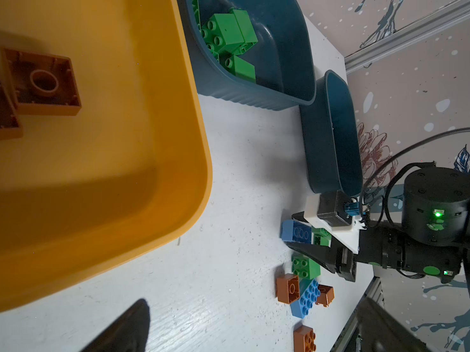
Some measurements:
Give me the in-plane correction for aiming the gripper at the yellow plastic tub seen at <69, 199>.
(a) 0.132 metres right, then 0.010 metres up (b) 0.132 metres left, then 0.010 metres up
(b)

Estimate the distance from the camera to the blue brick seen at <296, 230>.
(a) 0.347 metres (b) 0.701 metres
(a)

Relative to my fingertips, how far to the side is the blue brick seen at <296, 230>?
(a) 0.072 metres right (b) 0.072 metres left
(a)

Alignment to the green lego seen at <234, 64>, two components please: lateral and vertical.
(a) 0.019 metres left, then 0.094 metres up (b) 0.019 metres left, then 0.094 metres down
(a)

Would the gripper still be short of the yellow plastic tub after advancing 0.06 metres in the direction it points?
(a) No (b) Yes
(b)

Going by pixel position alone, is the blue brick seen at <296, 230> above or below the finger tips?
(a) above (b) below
(a)

